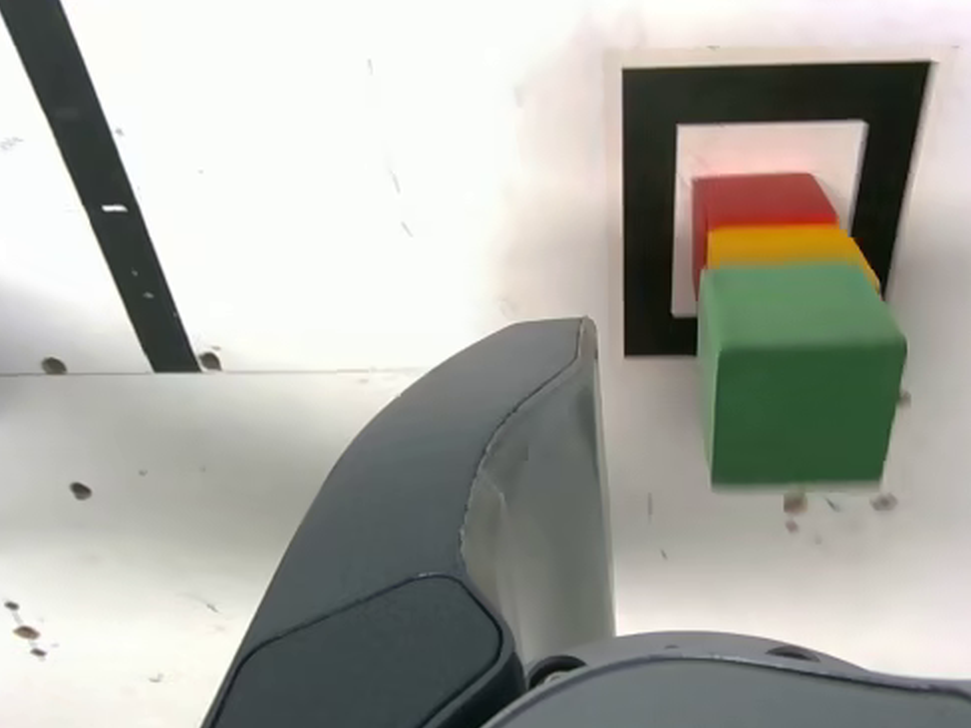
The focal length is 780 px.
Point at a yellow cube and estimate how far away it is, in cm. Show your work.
Pixel: (780, 244)
Edge pixels: (709, 236), (865, 258)
Apparent size = √((865 − 709)² + (258 − 236)²) = 158 px
Real size ≈ 4.4 cm
Depth = focal length × real size / apparent size = 780 × 4.4 / 158 = 21.7 cm
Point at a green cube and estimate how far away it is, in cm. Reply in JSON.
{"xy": [810, 377], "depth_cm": 18.1}
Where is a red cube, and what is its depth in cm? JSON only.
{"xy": [760, 202], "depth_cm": 24.4}
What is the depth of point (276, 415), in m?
0.321
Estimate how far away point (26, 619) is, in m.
0.397
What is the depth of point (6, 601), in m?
0.389
